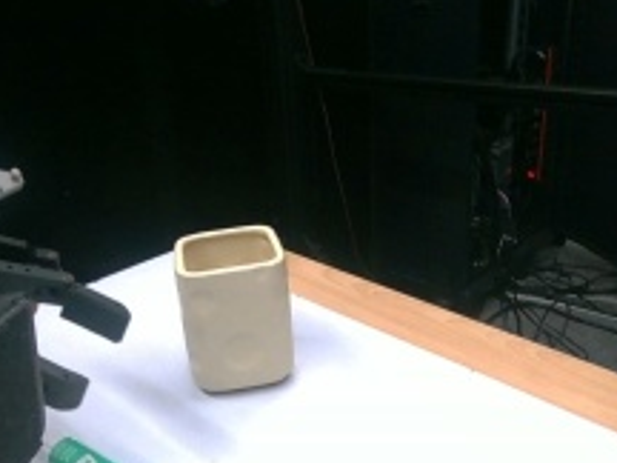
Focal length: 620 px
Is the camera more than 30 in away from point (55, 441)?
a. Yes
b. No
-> b. No
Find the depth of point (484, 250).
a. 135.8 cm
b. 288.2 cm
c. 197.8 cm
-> c. 197.8 cm
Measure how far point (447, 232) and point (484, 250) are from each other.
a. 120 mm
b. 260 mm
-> b. 260 mm
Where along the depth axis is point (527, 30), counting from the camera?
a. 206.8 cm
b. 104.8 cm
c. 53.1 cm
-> a. 206.8 cm
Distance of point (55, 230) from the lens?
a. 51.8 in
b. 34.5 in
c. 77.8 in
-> a. 51.8 in
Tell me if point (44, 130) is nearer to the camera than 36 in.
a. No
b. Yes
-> a. No
